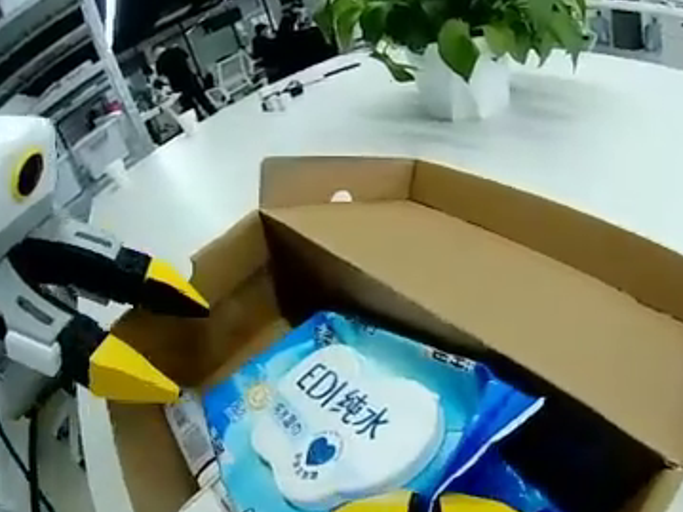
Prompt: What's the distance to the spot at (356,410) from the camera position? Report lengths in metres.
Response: 0.158 metres.

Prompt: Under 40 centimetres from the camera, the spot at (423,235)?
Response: Yes.

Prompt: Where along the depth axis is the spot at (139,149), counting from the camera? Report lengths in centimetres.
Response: 191.3 centimetres.

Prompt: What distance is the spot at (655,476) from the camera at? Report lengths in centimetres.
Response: 7.7 centimetres.

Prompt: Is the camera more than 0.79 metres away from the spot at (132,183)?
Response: Yes.

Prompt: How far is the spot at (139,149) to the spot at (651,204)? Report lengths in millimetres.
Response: 2195 millimetres.

